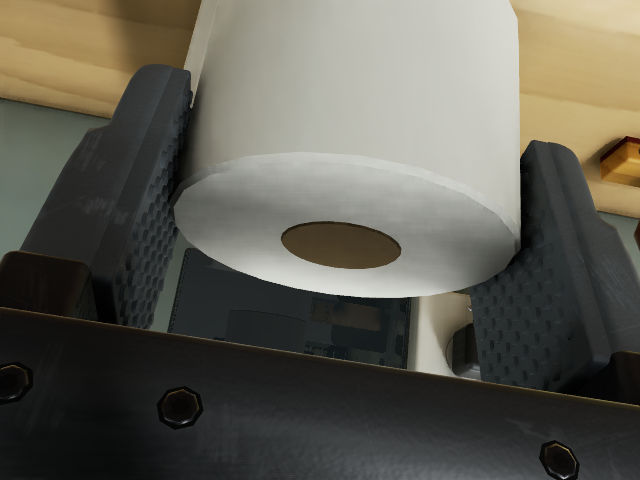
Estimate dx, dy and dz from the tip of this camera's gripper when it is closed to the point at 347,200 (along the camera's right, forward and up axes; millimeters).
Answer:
(-1, -32, -9)

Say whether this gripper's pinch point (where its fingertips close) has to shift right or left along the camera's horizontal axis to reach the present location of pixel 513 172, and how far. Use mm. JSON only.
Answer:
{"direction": "right", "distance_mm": 29}

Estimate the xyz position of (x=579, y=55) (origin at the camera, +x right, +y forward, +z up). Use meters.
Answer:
(0.139, 0.309, 0.099)

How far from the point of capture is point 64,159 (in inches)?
15.91

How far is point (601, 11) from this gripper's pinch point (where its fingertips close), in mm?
221

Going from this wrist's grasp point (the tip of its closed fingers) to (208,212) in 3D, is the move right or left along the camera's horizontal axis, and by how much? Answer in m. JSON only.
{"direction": "left", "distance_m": 0.027}

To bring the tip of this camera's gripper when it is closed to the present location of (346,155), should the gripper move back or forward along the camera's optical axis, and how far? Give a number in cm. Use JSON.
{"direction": "back", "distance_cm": 4.4}

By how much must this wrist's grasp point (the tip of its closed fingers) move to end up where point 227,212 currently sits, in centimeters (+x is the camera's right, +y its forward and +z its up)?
(-2.3, -2.2, -1.0)

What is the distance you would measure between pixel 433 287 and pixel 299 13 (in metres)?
0.068

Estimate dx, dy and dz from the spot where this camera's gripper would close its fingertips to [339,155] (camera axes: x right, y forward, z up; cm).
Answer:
(-0.3, -4.4, -0.3)

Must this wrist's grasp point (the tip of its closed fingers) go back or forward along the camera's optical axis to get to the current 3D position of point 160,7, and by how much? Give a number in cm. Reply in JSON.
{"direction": "forward", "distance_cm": 18.5}

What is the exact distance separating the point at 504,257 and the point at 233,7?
0.235 ft

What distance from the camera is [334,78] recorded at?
9.2 cm

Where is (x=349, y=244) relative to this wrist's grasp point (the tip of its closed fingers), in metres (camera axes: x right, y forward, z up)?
(0.000, -0.015, -0.016)

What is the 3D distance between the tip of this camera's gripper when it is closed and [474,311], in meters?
0.044

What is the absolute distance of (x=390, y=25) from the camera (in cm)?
9.6

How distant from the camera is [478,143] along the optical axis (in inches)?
3.73

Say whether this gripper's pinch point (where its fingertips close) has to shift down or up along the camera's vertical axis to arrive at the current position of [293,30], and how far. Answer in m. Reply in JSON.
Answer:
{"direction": "up", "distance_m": 0.020}

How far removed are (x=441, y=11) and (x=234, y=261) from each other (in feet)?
0.229

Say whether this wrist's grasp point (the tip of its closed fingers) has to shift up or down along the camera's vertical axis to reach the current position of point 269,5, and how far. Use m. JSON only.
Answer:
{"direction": "up", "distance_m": 0.027}
